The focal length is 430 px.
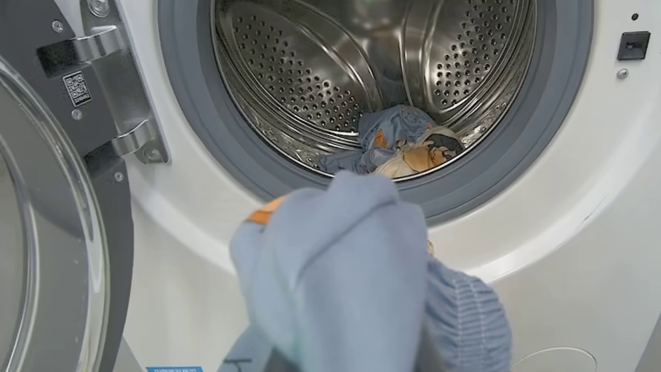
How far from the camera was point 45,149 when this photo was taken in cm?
20.3

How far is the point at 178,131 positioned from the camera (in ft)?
1.217

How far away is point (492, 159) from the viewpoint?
375 mm

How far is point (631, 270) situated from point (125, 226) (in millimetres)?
461

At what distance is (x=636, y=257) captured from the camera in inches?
15.58

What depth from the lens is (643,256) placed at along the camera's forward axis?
0.395m

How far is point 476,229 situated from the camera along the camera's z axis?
1.337 ft

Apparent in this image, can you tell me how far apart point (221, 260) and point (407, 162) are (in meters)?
0.272

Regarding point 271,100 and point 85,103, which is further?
point 271,100

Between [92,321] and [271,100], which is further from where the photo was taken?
[271,100]

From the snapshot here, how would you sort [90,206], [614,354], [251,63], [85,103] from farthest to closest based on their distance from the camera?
[251,63] > [614,354] > [85,103] > [90,206]

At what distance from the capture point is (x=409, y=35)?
0.616 metres

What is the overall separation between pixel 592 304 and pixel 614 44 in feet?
0.884

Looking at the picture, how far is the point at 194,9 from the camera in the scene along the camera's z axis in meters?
0.314

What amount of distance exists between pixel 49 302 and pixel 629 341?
545 millimetres

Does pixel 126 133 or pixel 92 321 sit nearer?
pixel 92 321

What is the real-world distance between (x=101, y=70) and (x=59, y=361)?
0.653 ft

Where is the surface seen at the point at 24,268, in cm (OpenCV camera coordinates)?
(-17.8, 4.8, 26.4)

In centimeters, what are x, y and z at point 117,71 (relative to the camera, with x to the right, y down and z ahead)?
(-16.1, -8.7, 33.2)

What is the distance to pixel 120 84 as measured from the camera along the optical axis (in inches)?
13.28

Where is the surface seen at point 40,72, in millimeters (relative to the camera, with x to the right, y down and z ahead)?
(-175, -69, 266)

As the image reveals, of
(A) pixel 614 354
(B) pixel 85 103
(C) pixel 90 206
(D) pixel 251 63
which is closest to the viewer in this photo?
(C) pixel 90 206

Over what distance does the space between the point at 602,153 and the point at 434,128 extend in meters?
0.286
